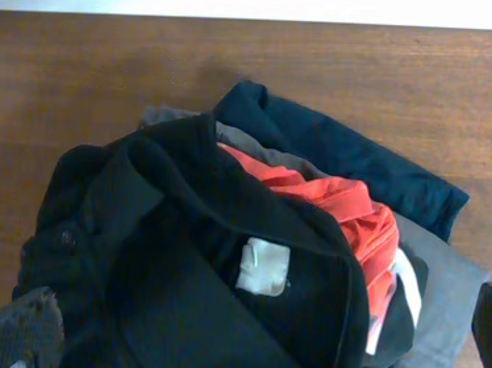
* **finger-to-dark cloth at pixel column 291, row 129 gap:** 0.301 meters
* **end effector approach distance the small white tag at pixel column 265, row 259:** 0.114 meters
* **gripper lateral delta to the small white tag at pixel column 265, row 259:** 0.003 meters to the left
